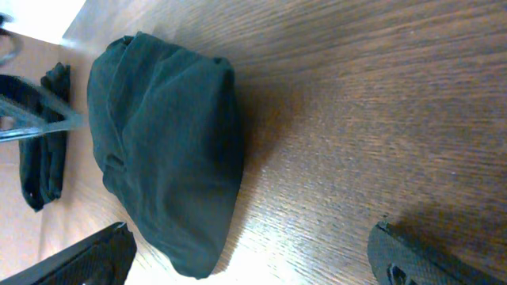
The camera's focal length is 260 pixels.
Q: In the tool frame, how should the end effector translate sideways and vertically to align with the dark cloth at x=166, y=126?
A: Shift 4.4 centimeters left and 2.3 centimeters up.
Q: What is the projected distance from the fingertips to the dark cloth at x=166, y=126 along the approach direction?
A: Roughly 5.1 centimeters ahead of the tips.
